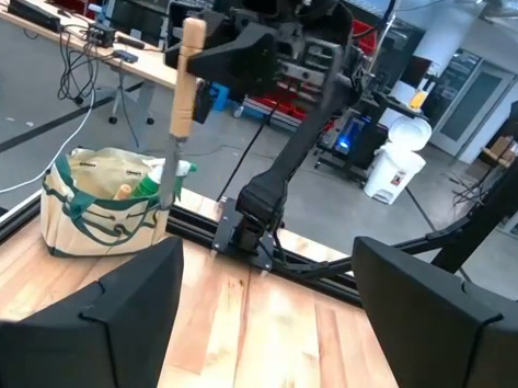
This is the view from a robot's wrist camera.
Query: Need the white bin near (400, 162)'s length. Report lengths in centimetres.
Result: about 59.6 centimetres
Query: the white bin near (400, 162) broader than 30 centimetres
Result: yes
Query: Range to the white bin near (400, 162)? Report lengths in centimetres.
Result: about 358.3 centimetres
